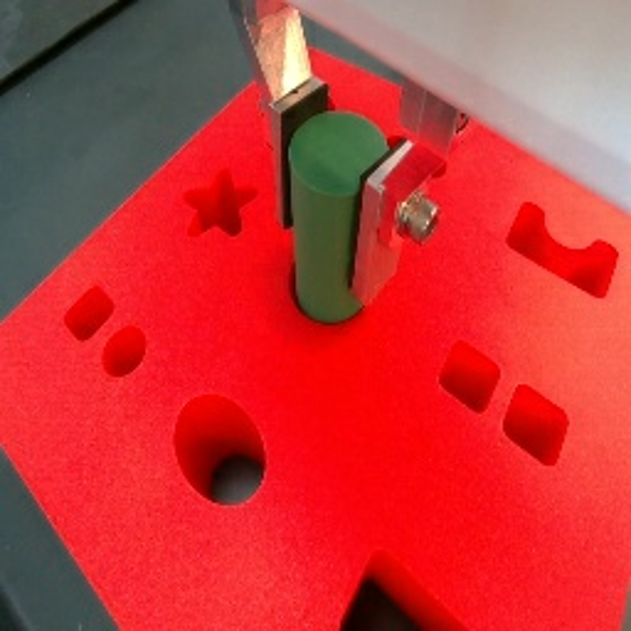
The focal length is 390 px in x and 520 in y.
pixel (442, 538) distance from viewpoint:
11.9 cm
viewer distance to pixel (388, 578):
13.3 cm
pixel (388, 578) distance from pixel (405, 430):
3.9 cm
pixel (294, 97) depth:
12.5 cm
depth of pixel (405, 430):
13.4 cm
